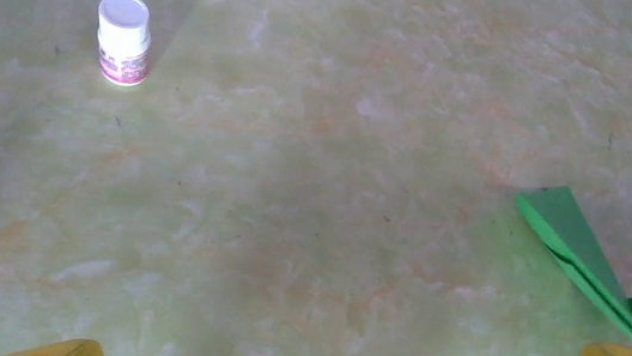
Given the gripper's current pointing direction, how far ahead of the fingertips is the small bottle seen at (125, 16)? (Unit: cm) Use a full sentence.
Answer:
The remaining forward travel before the fingers are even with the small bottle seen at (125, 16) is 19.7 cm.
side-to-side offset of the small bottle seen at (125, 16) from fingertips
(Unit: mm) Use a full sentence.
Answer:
The left/right gap between the gripper fingers and the small bottle seen at (125, 16) measures 119 mm left.
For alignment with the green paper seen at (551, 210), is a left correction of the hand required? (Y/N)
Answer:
N.
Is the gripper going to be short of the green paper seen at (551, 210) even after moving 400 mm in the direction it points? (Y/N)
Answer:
N.
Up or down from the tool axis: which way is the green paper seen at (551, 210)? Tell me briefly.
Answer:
Move the gripper down.
